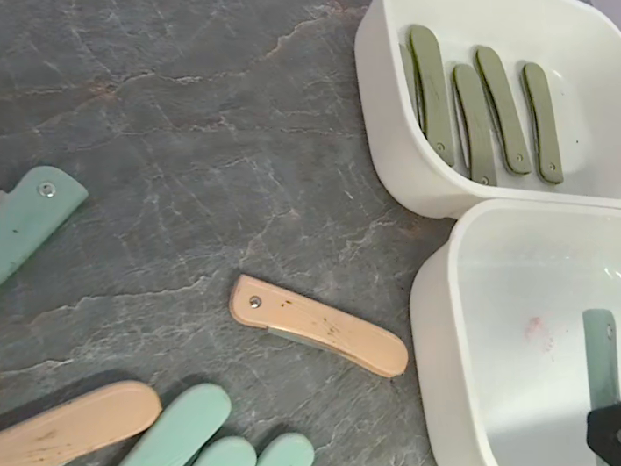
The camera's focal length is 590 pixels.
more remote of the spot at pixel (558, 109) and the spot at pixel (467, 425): The spot at pixel (558, 109).
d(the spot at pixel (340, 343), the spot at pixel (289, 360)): 1.1 in.
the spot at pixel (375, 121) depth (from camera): 14.3 in.
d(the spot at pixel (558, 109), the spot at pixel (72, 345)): 15.0 in.
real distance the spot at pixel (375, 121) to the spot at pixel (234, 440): 7.3 in.
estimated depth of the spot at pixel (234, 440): 11.2 in.
